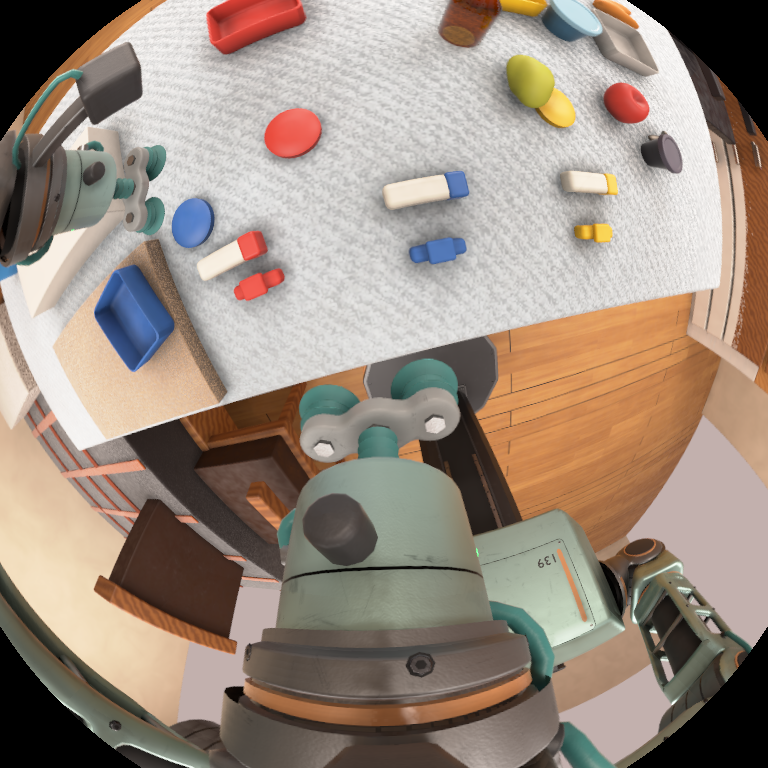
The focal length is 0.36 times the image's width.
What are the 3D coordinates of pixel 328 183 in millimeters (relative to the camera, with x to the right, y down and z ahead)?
(-53, -190, 208)

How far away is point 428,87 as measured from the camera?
151 mm

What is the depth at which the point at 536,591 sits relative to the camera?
0.914 feet

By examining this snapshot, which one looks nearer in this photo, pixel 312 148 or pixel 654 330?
pixel 312 148

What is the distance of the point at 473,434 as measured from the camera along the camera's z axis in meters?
0.860

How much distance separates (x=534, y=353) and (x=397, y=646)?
60.26 inches

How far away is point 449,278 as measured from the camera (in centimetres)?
26.2

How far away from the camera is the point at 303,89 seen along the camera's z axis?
0.147 metres

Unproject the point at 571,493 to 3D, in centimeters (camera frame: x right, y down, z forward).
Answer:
(184.7, 107.9, 210.5)

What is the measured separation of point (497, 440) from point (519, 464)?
37.7cm

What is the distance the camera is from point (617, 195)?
19.4cm

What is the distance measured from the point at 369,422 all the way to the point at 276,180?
0.829 ft

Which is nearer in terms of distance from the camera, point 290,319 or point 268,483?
point 290,319

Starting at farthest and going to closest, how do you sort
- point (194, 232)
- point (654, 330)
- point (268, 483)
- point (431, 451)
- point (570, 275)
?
point (654, 330) → point (268, 483) → point (431, 451) → point (570, 275) → point (194, 232)

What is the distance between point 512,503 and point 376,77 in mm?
848

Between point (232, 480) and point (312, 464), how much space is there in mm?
346

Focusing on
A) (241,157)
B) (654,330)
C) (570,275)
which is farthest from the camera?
(654,330)

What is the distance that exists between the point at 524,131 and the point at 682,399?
3.307 meters

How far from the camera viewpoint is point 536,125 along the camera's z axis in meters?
0.165

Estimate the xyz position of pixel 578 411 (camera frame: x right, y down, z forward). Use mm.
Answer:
(1338, 189, 1548)

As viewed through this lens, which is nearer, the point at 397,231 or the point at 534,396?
the point at 397,231

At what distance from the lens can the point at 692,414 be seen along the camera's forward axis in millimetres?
1763

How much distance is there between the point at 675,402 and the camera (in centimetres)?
161.6
